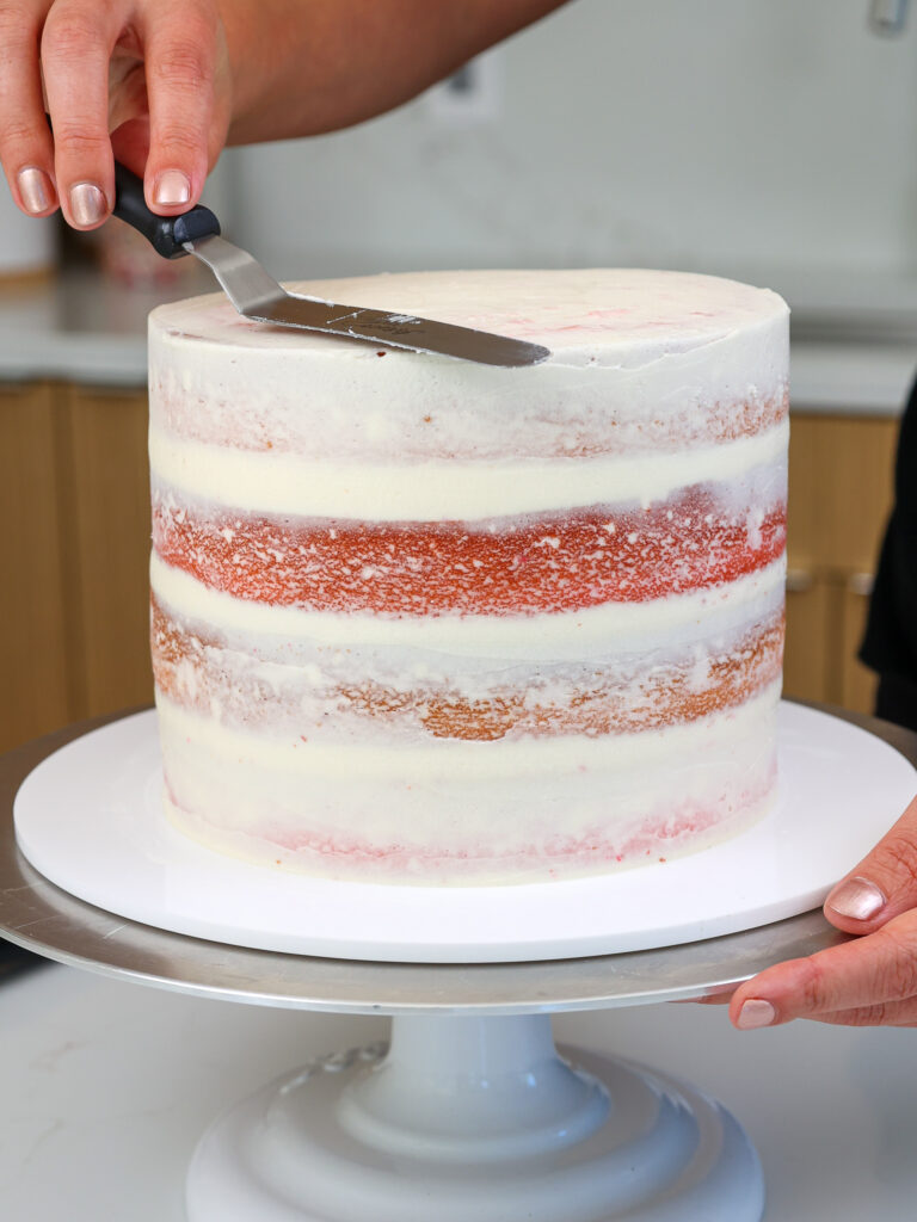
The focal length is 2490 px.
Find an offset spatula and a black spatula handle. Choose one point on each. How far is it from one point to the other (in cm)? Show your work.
Offset spatula: at (305, 308), depth ≈ 68.8 cm
Black spatula handle: at (159, 224), depth ≈ 71.4 cm
Offset across the image ≈ 5.1 cm
Depth offset = 71.4 - 68.8 = 2.6 cm
Straight-line distance = sqrt(offset across the image^2 + depth offset^2) = sqrt(5.1^2 + 2.6^2) = 5.7 cm
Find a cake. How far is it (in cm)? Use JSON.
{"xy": [472, 578], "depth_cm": 67.1}
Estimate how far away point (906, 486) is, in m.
1.01
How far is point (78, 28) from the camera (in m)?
0.72
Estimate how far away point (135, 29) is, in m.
0.76
